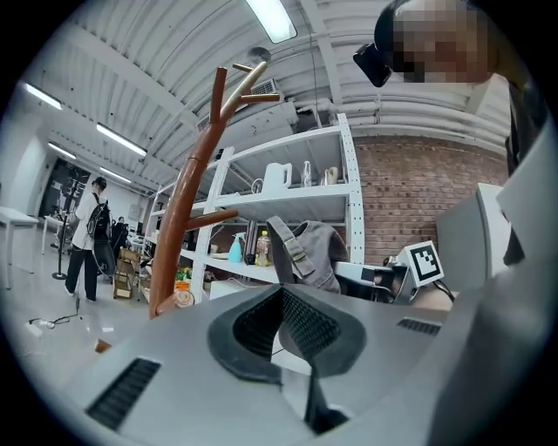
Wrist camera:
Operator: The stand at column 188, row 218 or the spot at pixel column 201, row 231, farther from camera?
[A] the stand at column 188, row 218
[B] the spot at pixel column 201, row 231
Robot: B
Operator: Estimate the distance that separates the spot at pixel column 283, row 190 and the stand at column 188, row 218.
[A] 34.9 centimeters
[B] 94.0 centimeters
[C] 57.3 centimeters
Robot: C
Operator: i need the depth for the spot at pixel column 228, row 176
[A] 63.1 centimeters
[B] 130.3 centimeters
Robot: B
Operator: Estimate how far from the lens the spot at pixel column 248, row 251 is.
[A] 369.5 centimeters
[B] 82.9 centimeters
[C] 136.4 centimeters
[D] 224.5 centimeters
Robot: C
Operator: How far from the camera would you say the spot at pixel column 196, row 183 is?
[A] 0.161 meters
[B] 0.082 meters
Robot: A
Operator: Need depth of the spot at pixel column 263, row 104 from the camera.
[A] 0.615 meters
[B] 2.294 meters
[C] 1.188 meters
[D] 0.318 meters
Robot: C
